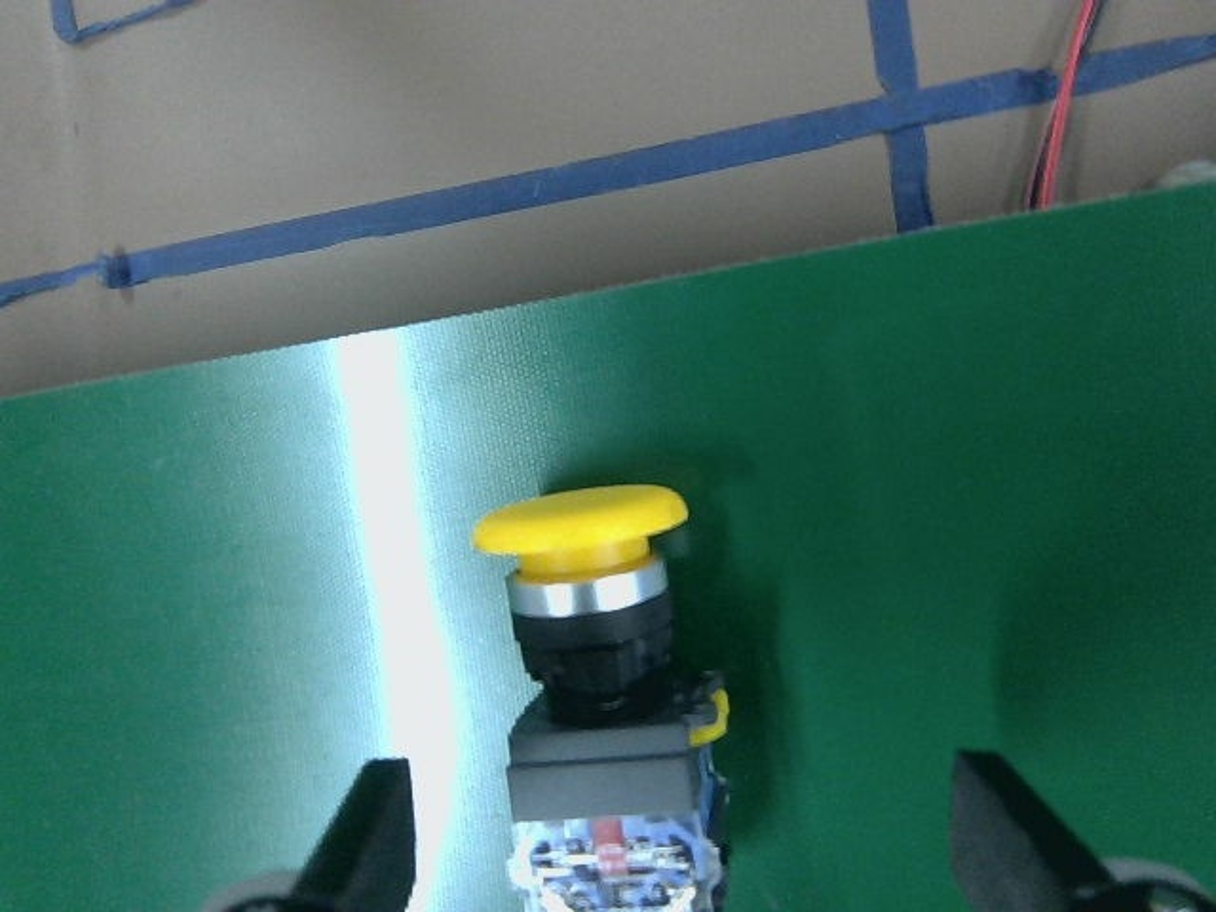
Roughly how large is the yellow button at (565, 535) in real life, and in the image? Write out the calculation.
Physical size: about 3.8 cm
Opposite edges: (476, 547), (683, 521)
Apparent size = sqrt((683 - 476)^2 + (547 - 521)^2) = 209 px
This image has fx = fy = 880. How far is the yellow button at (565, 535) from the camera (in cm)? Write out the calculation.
Distance from the camera = focal length * physical size / apparent size = 880 * 3.8 / 209 = 16.0 cm
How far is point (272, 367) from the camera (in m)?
0.192
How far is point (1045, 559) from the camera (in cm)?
16.7
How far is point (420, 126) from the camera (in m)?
0.260
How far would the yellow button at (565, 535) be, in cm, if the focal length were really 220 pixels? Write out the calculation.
Distance from the camera = focal length * physical size / apparent size = 220 * 3.8 / 209 = 4.0 cm
